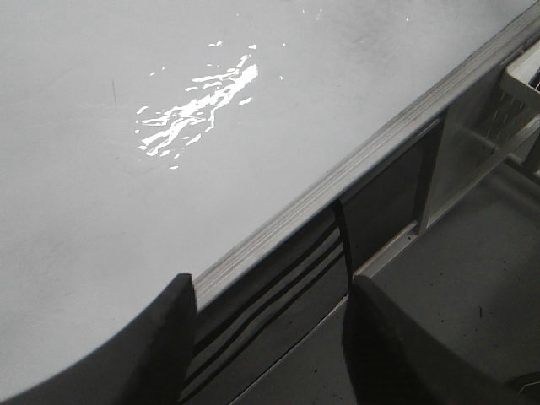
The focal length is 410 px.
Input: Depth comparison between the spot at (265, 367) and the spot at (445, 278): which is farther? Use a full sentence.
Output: Of the spot at (265, 367) and the spot at (445, 278), the more remote from the camera is the spot at (445, 278).
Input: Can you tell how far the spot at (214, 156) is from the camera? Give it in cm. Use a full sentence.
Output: The distance from the camera to the spot at (214, 156) is 27.3 cm.
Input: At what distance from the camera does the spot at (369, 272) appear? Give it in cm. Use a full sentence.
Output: The photo places the spot at (369, 272) at a depth of 68.0 cm.
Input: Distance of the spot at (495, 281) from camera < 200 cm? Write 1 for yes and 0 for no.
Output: 1
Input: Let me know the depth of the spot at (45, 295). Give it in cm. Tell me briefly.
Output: The depth of the spot at (45, 295) is 24.8 cm.
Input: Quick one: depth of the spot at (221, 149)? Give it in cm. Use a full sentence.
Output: Seen from the camera, the spot at (221, 149) lies at a depth of 27.4 cm.
